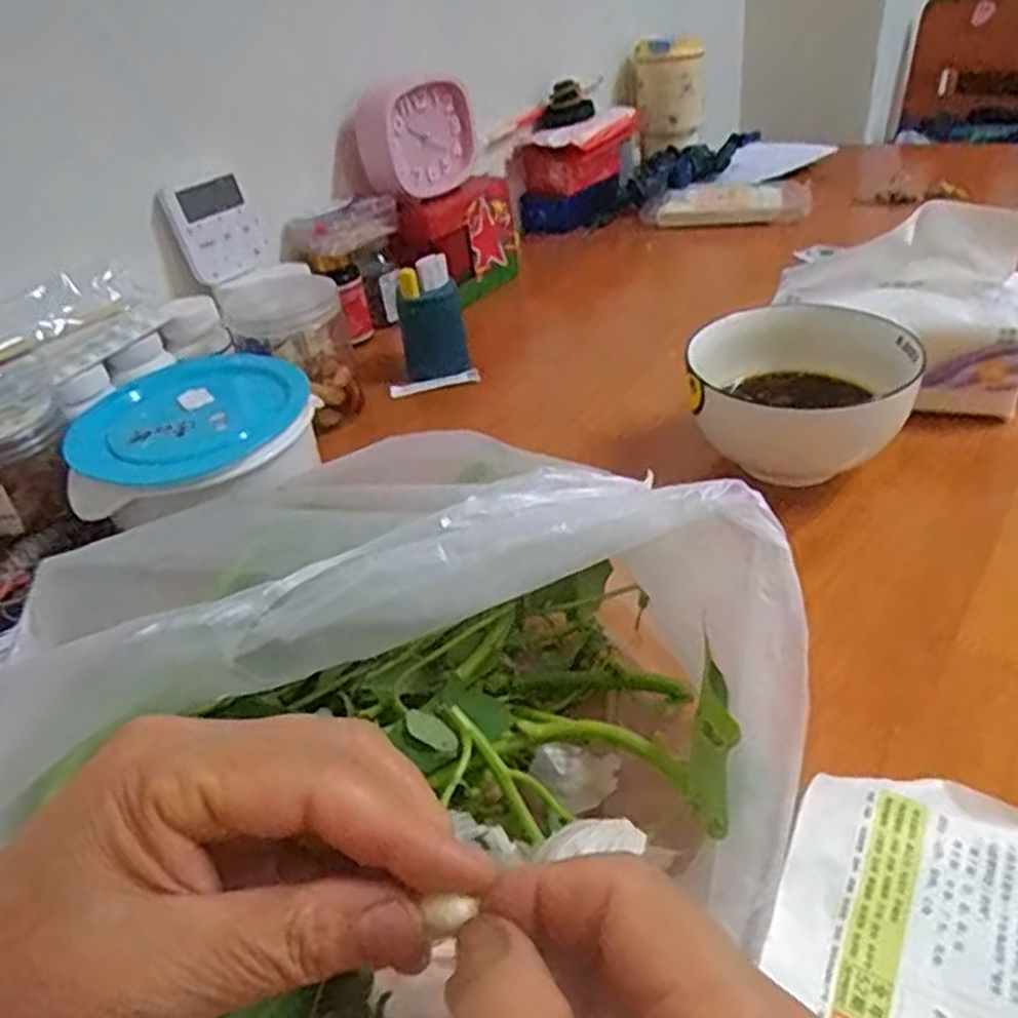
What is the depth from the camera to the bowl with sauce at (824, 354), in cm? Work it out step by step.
Edges: (684, 362), (926, 362)
Actual span across the line of sight ≈ 15.9 cm
Span in the image = 926 - 684 = 242 px
Focal length ≈ 800 px
Depth = focal length · actual span / span in the image = 800 · 15.9 / 242 = 52.6 cm
